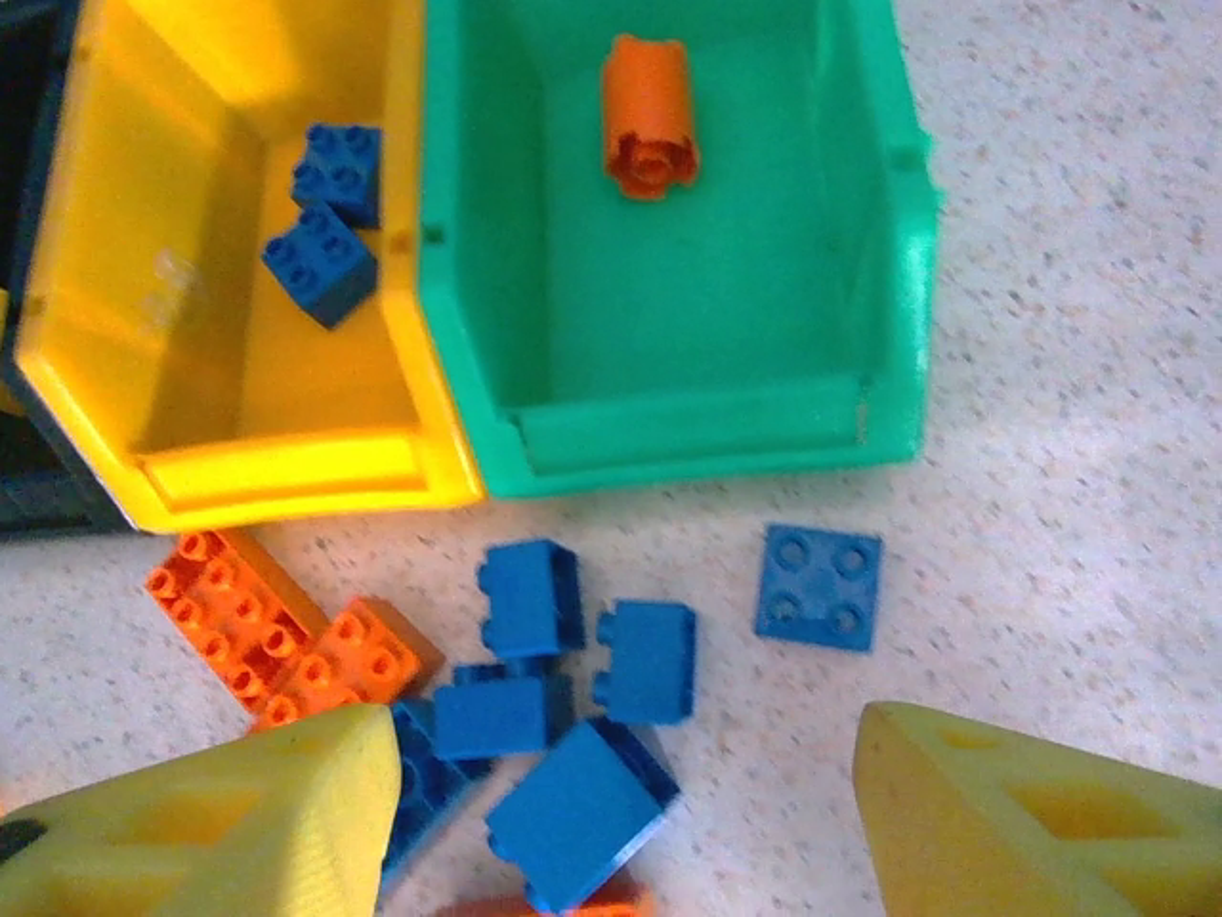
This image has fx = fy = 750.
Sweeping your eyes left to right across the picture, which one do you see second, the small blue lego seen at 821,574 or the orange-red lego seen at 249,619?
the small blue lego
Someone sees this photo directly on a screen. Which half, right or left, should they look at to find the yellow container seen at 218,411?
left
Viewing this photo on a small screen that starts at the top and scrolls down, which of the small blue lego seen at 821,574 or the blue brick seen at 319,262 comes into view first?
the blue brick
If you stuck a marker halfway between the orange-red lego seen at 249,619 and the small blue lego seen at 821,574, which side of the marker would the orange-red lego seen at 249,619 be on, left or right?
left
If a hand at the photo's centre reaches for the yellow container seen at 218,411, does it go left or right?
left
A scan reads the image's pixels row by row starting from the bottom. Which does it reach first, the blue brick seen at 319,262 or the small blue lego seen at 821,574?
the small blue lego
